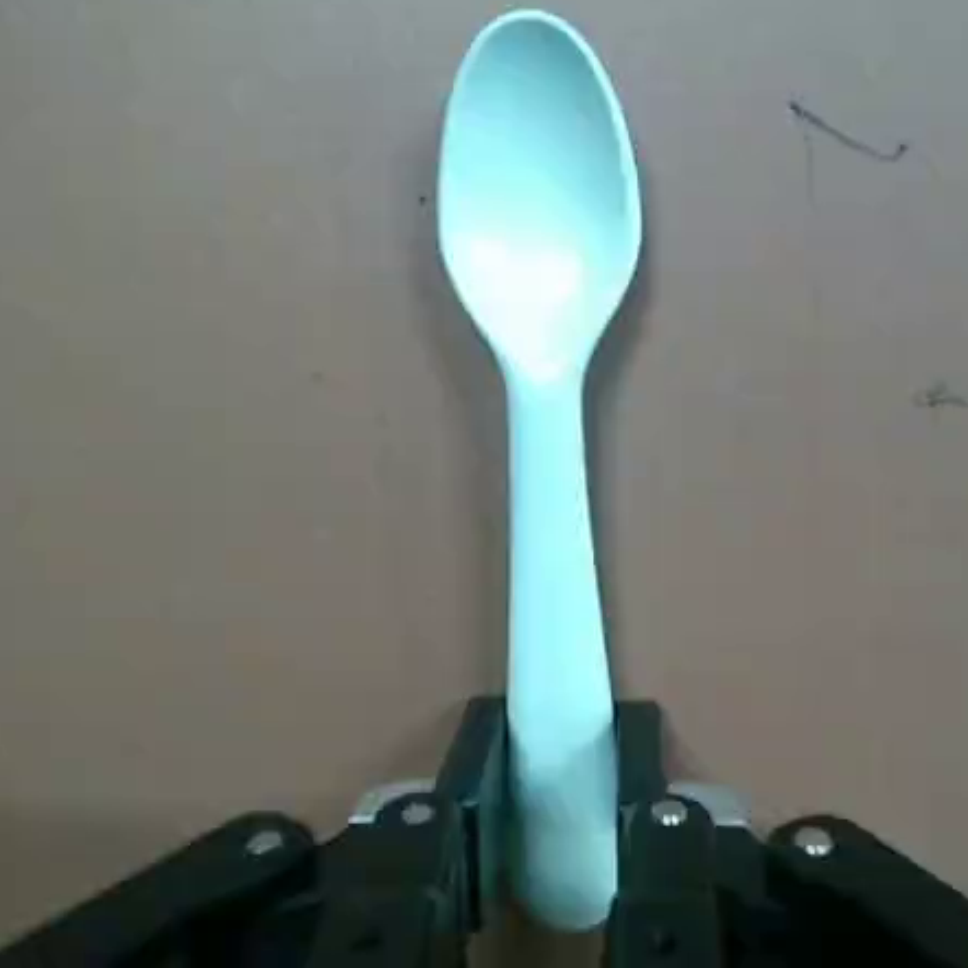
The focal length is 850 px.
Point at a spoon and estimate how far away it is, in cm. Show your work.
Pixel: (539, 189)
Endpoints: (539, 12), (539, 918)
Size in the image = 918 - 12 = 906 px
Actual size ≈ 14.5 cm
Depth = focal length * actual size / size in the image = 850 * 14.5 / 906 = 13.6 cm
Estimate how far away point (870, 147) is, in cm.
14.1
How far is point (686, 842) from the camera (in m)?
0.10
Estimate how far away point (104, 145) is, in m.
0.15
